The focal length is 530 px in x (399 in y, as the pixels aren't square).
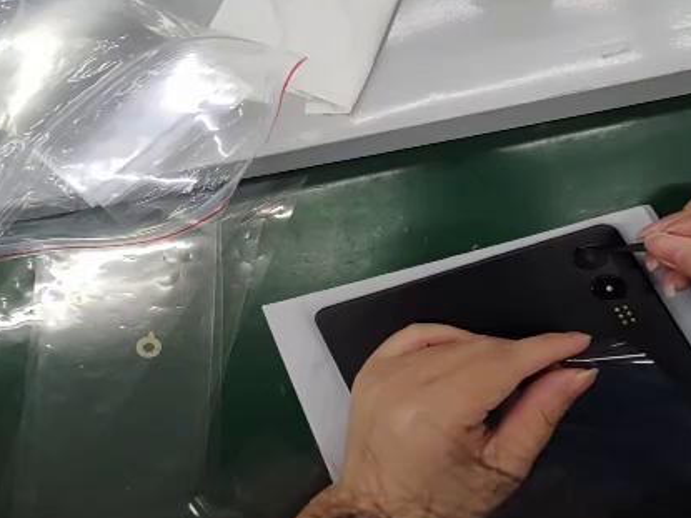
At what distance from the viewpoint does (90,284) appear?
306mm

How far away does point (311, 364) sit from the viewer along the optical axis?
11.11 inches

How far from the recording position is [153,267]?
29.8cm

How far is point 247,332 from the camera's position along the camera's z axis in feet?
0.957

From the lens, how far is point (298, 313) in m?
0.281

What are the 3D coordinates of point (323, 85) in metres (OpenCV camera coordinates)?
(-0.011, -0.106, 0.231)

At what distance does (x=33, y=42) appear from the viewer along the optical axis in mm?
241

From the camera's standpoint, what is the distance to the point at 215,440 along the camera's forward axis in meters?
0.303

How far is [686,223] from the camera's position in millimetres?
201

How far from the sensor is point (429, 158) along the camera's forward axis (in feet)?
0.878
